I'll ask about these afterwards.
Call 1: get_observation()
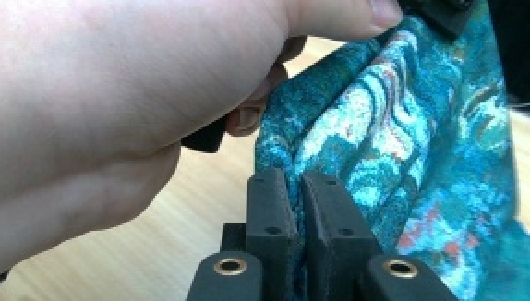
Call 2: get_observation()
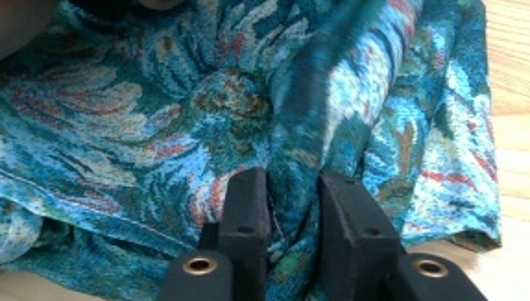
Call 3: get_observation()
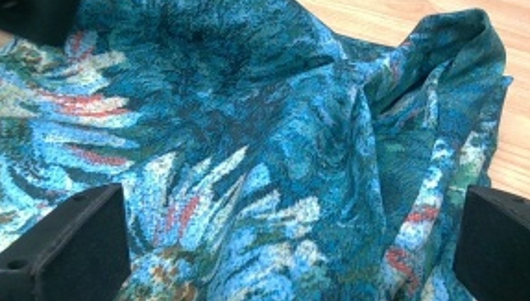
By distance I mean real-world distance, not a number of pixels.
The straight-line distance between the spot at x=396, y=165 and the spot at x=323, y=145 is 23 millimeters.
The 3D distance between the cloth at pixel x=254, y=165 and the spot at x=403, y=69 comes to 64 millimeters.
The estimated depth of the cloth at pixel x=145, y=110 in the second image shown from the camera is 126 millimeters.
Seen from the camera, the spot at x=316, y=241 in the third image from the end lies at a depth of 78 millimeters.
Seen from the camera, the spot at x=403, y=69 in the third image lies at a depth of 143 millimeters.
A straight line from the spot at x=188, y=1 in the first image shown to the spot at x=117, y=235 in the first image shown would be 194 millimeters long.
